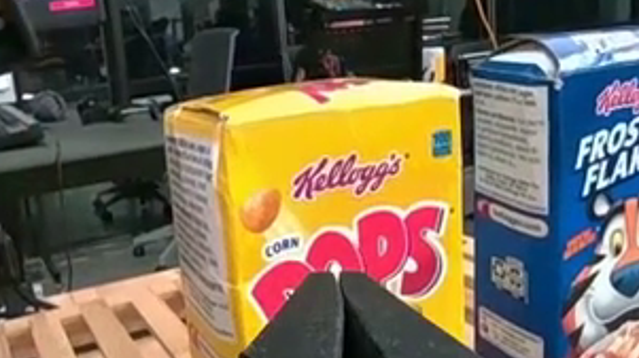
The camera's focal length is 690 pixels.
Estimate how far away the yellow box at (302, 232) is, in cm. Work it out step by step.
Physical span ≈ 8.7 cm
Opposite edges: (179, 245), (464, 215)
Span in the image = √((464 − 179)² + (245 − 215)²) = 287 px
Depth = focal length × physical span / span in the image = 690 × 8.7 / 287 = 20.9 cm
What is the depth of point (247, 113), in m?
0.180
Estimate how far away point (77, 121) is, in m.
1.494
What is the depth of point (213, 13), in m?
3.581
